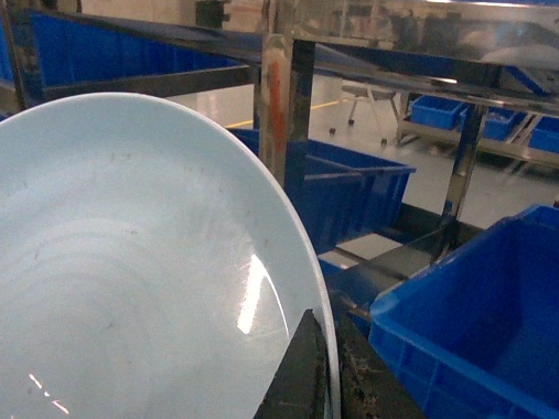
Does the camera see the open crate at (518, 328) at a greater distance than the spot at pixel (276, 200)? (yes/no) yes
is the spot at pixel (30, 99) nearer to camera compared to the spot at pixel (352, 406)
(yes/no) no
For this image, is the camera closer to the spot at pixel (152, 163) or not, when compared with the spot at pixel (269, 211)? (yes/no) no
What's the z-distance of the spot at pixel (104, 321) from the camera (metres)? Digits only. 0.127
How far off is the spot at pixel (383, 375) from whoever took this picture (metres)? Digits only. 0.076
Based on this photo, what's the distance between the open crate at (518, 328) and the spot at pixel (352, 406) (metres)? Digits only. 0.713
